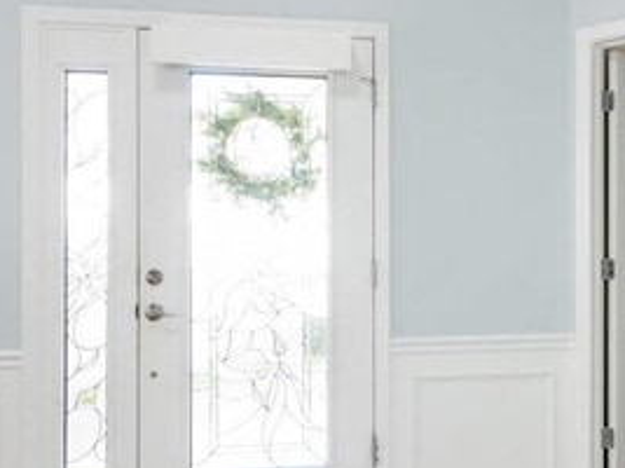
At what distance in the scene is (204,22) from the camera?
2.82 metres

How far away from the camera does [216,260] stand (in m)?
2.82

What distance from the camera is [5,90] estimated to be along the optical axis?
2936 millimetres

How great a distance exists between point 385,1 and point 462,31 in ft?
1.14

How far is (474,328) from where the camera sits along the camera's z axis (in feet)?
8.73

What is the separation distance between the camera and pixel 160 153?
282 cm

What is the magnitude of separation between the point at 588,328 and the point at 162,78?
2031 mm

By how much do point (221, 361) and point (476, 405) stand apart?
3.53 ft

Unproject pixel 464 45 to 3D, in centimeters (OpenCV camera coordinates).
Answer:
(65, -80, 268)

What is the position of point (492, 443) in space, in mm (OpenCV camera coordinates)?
(773, 903, 2636)

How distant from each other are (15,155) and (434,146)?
1.64 metres

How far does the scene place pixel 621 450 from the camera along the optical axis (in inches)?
103

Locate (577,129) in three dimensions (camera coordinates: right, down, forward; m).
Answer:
(1.13, -0.45, 2.57)

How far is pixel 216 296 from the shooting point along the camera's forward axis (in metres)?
2.82

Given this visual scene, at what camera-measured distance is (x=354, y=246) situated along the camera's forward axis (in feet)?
8.92

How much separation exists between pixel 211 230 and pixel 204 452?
0.91 meters

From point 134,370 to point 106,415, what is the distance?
209mm

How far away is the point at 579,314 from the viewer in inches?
101
